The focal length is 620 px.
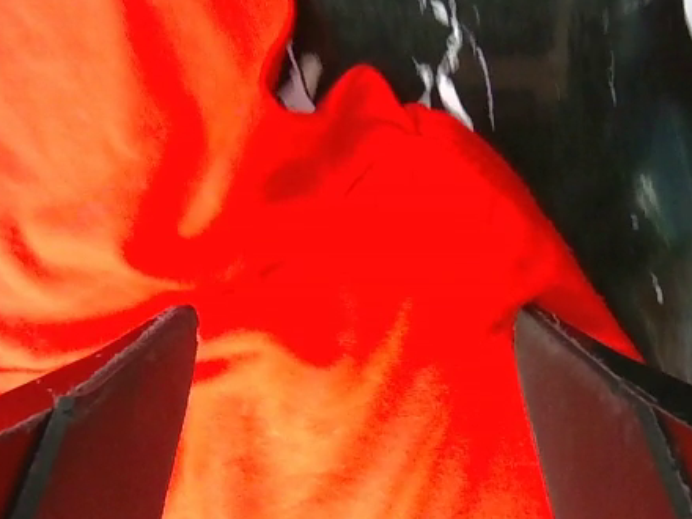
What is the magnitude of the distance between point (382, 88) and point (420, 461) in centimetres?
9.9

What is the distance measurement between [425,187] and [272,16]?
2.03 inches

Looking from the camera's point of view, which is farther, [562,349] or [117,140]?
[117,140]

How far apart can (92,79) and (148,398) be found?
8.2cm

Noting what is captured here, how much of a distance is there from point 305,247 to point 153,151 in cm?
4.5

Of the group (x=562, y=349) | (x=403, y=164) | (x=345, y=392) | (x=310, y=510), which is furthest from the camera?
(x=310, y=510)

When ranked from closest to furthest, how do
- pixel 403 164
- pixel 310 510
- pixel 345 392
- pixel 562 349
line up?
pixel 562 349
pixel 403 164
pixel 345 392
pixel 310 510

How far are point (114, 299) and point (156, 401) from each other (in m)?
0.061

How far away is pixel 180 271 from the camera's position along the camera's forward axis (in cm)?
16.3

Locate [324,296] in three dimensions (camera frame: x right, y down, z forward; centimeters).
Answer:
(-0.5, 0.9, 15.8)

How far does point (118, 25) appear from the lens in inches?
5.71

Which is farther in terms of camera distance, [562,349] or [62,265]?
[62,265]

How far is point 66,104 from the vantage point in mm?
156

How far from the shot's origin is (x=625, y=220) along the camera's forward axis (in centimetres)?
13.8

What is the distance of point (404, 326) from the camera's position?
0.505 feet

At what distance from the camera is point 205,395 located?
179 mm

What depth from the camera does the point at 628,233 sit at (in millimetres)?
138

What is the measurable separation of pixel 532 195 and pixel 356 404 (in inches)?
2.83

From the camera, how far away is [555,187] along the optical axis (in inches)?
5.44

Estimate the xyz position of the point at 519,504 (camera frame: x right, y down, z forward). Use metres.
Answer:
(0.047, 0.066, 0.166)

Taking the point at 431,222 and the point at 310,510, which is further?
the point at 310,510

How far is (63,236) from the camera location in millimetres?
169

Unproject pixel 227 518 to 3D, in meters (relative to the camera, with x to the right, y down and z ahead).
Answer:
(-0.037, 0.080, 0.194)
